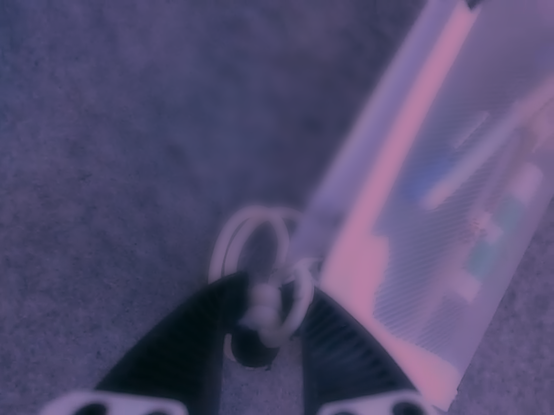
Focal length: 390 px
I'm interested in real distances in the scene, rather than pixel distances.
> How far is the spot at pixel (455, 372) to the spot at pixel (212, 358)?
15.4 cm.
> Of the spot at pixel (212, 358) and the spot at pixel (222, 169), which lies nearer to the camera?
The spot at pixel (212, 358).
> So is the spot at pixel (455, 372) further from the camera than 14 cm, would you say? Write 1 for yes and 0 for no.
1
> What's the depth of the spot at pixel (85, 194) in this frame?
18.1 cm.
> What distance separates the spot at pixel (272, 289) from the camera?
11.7 cm.
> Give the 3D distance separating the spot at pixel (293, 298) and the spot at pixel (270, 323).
1.0 cm.
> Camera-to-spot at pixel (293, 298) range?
11.3 cm.
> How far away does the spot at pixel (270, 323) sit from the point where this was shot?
11.0 cm.
